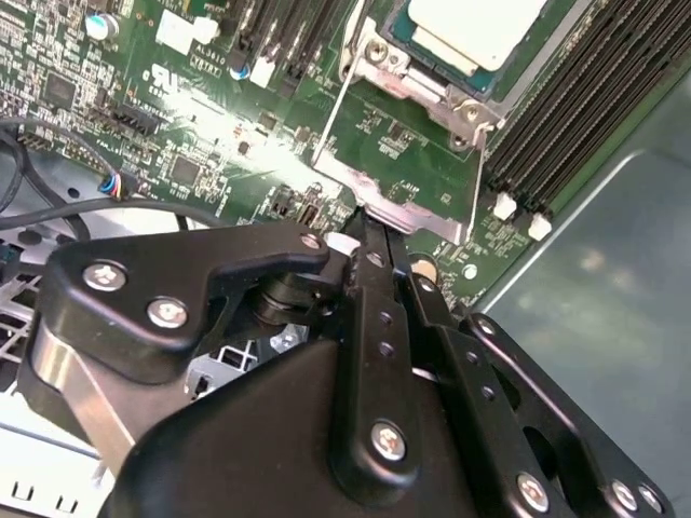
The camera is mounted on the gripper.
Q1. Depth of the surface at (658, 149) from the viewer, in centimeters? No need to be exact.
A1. Approx. 17 cm.

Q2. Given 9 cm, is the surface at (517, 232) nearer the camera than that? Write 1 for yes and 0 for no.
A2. 0

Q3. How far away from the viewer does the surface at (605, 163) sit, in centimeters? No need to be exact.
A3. Approx. 19 cm.

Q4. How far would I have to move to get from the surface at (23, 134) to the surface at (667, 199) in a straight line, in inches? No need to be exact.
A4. Approx. 11 in.

